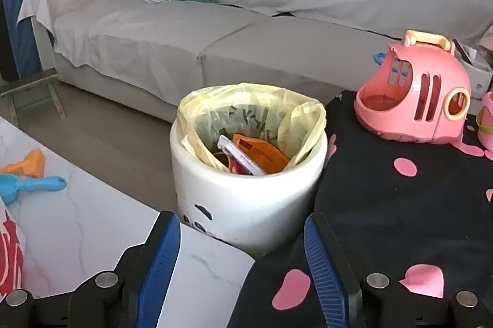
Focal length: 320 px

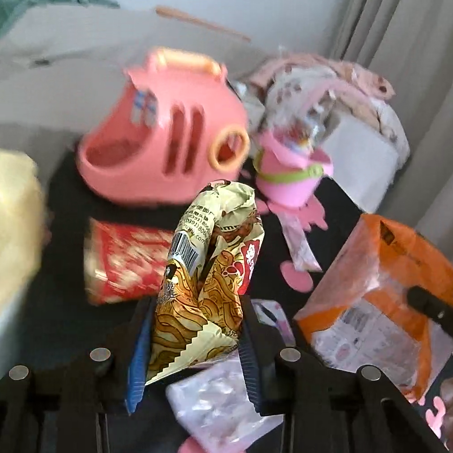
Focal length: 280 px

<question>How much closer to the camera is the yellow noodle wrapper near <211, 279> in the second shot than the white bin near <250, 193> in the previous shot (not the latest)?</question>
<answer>26.1 cm</answer>
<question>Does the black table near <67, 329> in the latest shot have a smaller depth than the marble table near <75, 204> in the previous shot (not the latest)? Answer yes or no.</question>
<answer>yes</answer>
